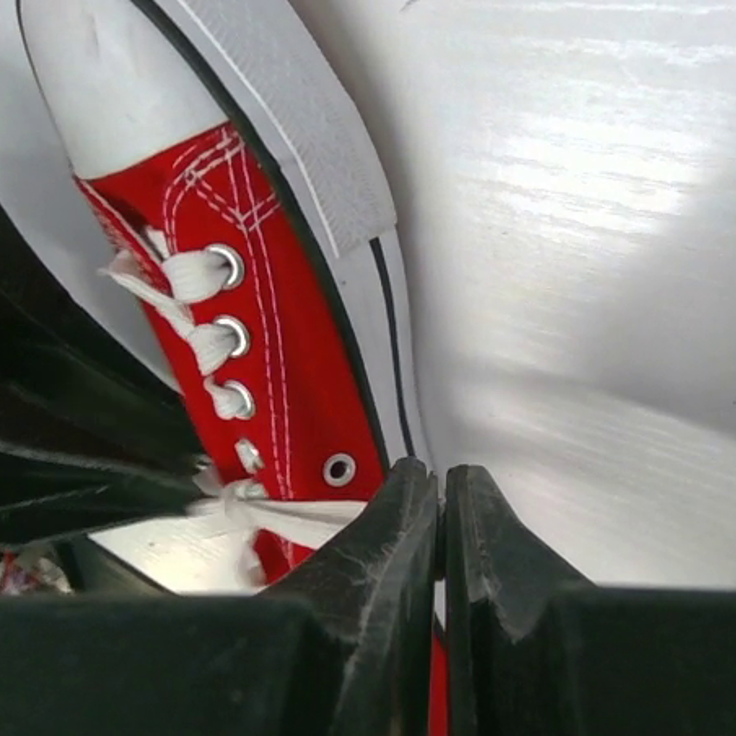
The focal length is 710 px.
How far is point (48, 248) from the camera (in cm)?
28.1
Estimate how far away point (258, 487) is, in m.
0.190
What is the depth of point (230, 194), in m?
0.152
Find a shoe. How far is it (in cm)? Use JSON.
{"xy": [227, 170], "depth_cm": 15.0}
